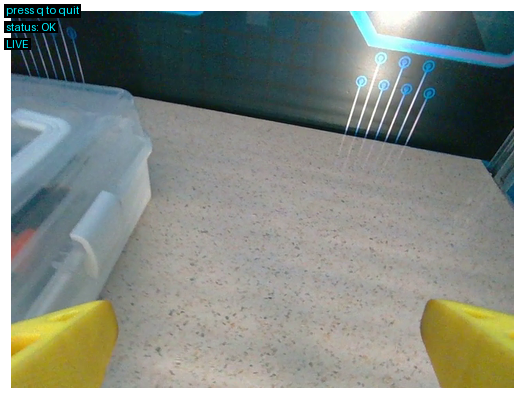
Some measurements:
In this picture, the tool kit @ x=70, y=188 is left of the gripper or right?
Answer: Left.
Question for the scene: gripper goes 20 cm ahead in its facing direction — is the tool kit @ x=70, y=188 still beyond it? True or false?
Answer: False.
